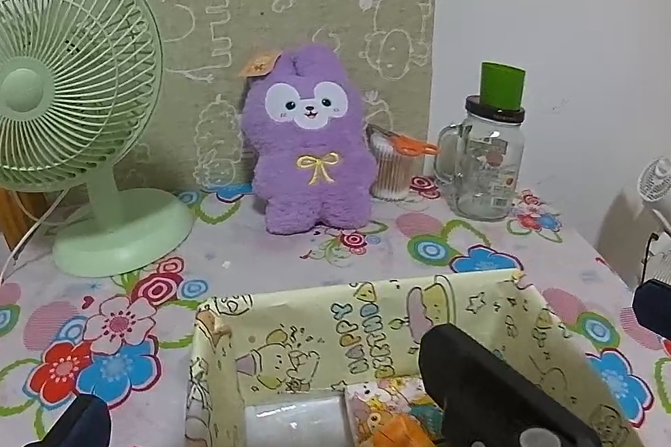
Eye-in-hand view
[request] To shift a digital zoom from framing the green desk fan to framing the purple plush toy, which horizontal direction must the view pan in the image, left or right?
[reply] right
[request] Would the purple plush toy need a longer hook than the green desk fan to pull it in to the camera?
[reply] yes
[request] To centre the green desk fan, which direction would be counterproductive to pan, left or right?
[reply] right
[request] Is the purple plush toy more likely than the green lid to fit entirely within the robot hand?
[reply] no
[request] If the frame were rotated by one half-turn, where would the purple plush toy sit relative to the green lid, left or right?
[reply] right
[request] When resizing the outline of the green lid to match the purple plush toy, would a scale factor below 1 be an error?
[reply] yes
